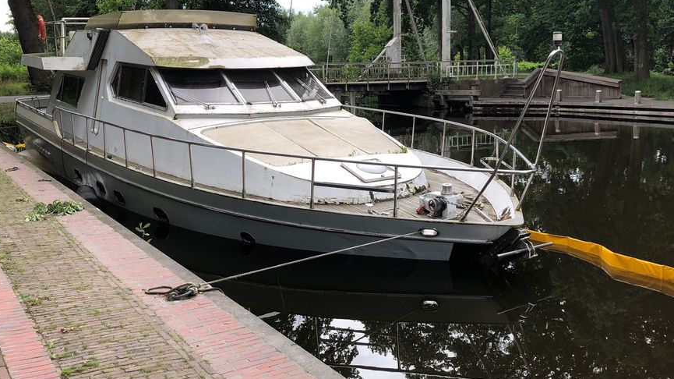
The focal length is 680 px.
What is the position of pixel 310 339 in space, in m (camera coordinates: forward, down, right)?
(7.85, 1.72, -0.30)

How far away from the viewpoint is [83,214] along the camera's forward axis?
10.7 m

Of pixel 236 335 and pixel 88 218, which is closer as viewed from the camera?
pixel 236 335

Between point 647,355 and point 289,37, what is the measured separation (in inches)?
2854

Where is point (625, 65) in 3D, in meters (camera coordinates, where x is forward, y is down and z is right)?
(41.36, -7.63, 17.80)

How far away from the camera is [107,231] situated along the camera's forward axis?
9708 mm

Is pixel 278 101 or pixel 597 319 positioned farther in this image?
pixel 278 101

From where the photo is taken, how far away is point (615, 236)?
11.2m

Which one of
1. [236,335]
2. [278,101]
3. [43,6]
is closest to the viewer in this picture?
[236,335]

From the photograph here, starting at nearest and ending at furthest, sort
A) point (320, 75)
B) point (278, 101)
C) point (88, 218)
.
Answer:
1. point (88, 218)
2. point (278, 101)
3. point (320, 75)

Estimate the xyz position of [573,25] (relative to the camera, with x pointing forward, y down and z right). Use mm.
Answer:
(38422, -9380, 13544)

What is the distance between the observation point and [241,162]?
10.2m

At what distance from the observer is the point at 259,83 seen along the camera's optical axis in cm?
1239

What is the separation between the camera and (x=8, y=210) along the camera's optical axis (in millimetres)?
10819

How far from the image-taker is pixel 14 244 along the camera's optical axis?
8.95 meters

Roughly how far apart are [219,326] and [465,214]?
3.74 metres

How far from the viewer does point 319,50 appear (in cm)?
7758

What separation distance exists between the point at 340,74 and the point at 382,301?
26528mm

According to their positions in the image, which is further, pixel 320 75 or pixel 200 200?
pixel 320 75

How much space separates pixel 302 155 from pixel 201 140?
70.2 inches

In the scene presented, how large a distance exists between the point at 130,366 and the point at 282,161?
16.0 ft

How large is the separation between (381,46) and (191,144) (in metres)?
51.2

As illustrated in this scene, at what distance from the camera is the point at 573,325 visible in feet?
26.1
